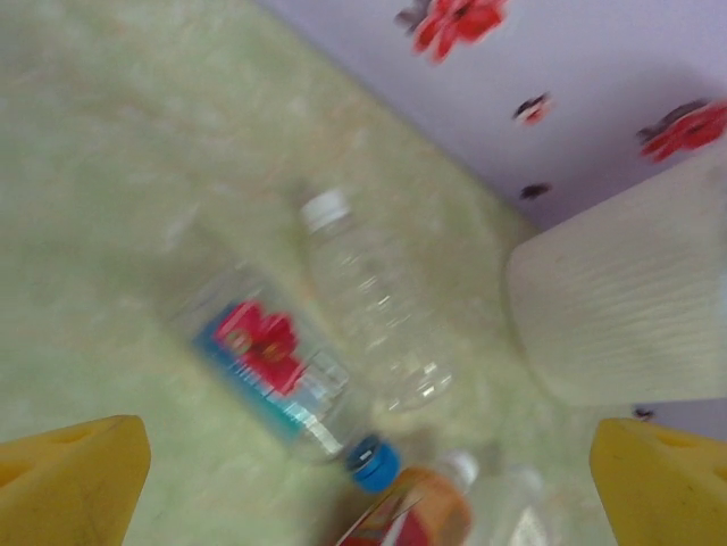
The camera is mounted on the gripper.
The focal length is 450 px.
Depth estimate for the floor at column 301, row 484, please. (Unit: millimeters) approximately 276 millimetres
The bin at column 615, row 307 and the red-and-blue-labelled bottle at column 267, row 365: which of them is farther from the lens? the bin
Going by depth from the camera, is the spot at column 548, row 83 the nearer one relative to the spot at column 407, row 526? no
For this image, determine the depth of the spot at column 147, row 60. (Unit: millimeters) approximately 305 millimetres
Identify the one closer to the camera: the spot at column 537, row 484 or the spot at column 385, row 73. the spot at column 537, row 484
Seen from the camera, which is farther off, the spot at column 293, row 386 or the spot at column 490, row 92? the spot at column 490, row 92
